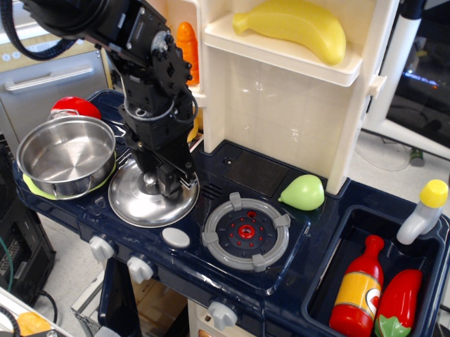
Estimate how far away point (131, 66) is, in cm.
32.0
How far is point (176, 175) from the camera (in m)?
0.39
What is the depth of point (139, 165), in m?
0.43
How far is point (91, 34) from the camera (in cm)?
23.6
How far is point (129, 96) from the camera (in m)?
0.34
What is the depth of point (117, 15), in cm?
24.6
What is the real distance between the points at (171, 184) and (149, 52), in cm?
14.2
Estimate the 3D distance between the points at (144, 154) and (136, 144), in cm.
2.3
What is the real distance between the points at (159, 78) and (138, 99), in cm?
3.9
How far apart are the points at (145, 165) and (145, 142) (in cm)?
6.6
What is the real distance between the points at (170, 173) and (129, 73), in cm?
10.0
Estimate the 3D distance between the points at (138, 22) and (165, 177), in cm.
16.0
